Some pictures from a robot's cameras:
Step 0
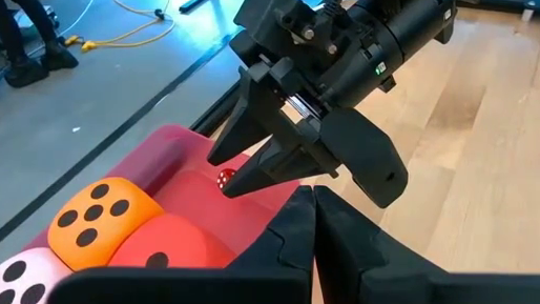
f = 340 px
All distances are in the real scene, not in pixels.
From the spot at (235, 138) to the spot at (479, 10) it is 54.2 cm.
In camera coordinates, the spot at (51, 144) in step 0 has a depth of 195.6 cm.
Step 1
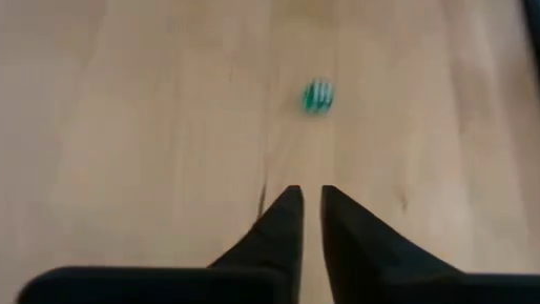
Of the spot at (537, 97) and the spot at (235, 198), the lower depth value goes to the spot at (235, 198).
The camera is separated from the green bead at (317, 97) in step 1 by 21.0 cm.
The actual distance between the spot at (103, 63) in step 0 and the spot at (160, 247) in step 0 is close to 262.9 cm.
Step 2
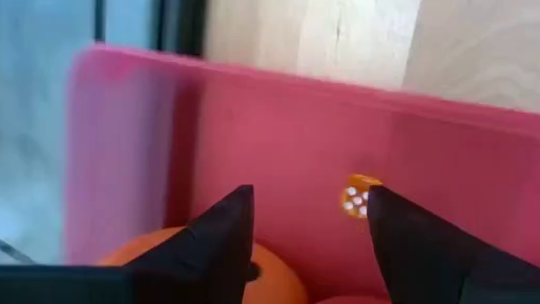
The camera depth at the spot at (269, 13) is 15.7 cm.
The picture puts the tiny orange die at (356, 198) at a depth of 14.9 cm.
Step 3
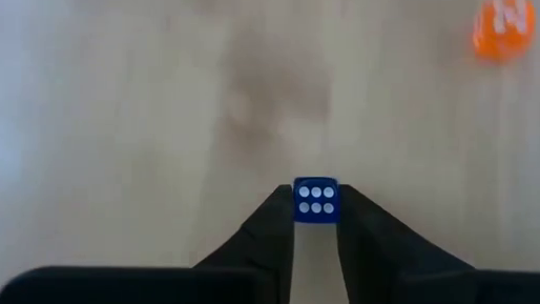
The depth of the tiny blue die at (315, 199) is 10.0 cm.
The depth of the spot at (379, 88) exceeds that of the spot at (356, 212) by 4.8 cm.
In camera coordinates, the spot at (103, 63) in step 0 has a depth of 250.5 cm.
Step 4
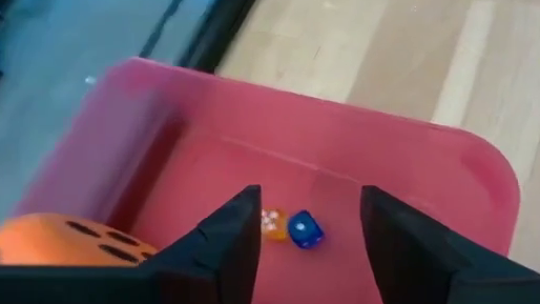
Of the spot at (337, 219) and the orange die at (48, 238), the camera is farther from the spot at (337, 219).
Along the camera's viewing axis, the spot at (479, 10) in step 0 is 56.0 cm out.
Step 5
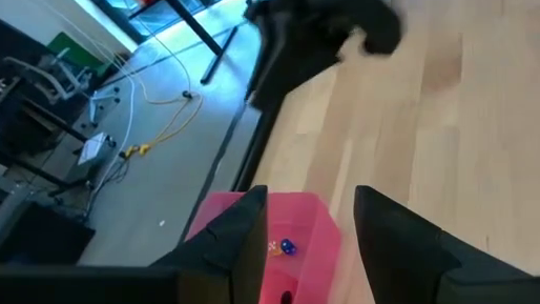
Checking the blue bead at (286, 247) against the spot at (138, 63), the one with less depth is the blue bead at (286, 247).
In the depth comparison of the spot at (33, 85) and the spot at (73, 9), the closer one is the spot at (33, 85).
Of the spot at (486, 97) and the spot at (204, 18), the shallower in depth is the spot at (486, 97).
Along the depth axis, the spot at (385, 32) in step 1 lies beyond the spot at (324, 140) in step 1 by 5.0 cm.
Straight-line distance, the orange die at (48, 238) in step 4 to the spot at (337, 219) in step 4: 11.8 cm.
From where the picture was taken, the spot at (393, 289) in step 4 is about 8.2 cm away.
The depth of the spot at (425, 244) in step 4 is 6.8 cm.
